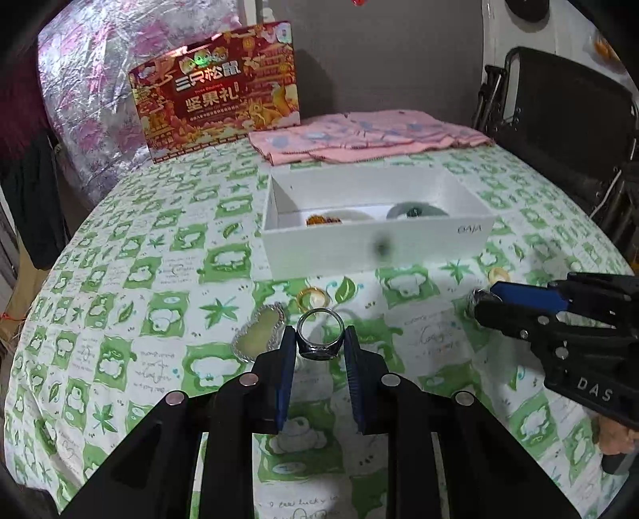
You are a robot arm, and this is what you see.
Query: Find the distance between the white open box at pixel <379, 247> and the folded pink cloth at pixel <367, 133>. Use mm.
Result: 354 millimetres
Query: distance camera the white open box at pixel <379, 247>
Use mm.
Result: 172 millimetres
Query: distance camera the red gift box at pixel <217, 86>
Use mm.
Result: 391 millimetres
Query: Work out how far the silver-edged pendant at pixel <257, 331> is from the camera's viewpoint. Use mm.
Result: 153 millimetres
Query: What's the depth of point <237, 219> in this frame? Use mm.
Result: 245 millimetres
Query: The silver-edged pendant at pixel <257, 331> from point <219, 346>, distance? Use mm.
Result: 28 millimetres
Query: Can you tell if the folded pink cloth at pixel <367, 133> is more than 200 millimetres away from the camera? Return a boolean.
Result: true
